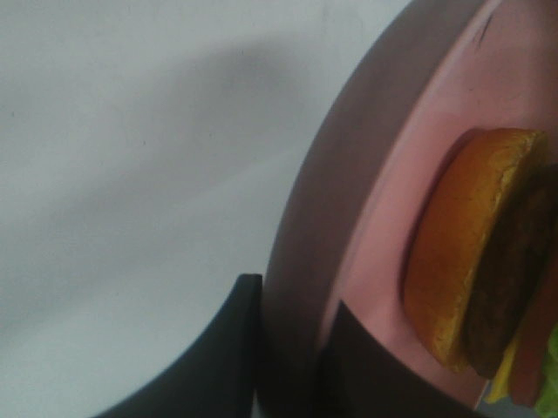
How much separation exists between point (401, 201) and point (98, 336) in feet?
0.620

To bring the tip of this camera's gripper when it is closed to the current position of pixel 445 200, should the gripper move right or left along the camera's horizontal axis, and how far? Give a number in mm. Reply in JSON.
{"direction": "right", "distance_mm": 57}

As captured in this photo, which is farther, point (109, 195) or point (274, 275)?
point (109, 195)

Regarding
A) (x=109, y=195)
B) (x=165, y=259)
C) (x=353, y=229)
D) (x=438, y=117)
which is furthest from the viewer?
(x=165, y=259)

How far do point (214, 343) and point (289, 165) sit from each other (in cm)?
24.6

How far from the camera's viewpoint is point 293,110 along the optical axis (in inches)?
11.98

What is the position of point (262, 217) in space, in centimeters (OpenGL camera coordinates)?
(-1.2, -1.9, -31.9)

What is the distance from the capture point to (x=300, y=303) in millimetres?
80

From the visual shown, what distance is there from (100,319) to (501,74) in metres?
0.223

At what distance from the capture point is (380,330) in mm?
151

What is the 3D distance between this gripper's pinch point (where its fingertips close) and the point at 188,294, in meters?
0.179

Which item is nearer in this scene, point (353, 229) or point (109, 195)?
point (353, 229)

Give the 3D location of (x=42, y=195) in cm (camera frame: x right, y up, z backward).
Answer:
(-10.5, -0.2, -19.5)

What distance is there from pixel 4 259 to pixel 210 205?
0.115 meters

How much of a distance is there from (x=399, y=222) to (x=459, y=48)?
0.073 m

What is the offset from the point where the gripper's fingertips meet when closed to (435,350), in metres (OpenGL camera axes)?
(0.055, -0.024, -0.033)

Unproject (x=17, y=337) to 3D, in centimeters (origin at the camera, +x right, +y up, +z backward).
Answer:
(-12.4, -6.9, -20.8)

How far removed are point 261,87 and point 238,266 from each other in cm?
12.9

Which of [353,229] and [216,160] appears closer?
[353,229]

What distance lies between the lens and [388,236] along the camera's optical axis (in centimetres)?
13.9

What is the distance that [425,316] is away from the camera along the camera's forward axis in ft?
0.509

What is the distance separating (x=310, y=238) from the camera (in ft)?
0.265

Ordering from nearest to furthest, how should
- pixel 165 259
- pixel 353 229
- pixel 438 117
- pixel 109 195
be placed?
pixel 353 229
pixel 438 117
pixel 109 195
pixel 165 259

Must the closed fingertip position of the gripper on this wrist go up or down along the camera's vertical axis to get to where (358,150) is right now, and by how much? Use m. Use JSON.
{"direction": "up", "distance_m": 0.039}

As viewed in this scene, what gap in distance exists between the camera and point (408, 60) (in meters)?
0.082

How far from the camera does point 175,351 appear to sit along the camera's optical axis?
29.2 cm

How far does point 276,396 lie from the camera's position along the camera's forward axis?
0.086 metres
